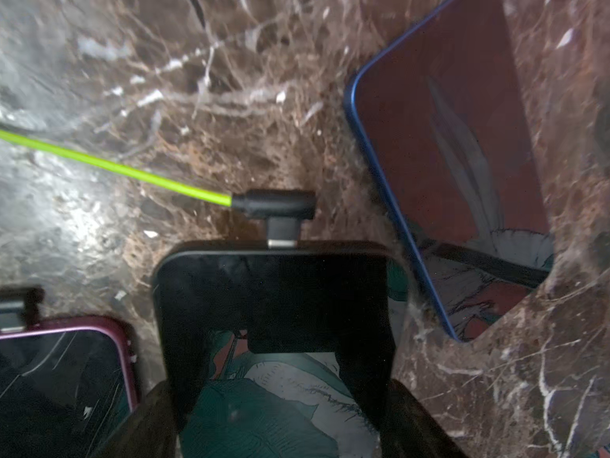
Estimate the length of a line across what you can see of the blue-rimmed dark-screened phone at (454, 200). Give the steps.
True size ≈ 14.7 cm
Endpoints: (417, 25), (482, 333)
Size in pixels = √((482 − 417)² + (333 − 25)²) = 315 px
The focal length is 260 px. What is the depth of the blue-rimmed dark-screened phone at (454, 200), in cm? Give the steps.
Depth = focal length × true size ÷ size in pixels = 260 × 14.7 ÷ 315 = 12.1 cm
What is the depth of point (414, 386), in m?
0.17
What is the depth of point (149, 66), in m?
0.09
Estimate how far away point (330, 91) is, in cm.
10.2
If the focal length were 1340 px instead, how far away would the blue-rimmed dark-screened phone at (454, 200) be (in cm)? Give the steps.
Depth = focal length × true size ÷ size in pixels = 1340 × 14.7 ÷ 315 = 62.5 cm
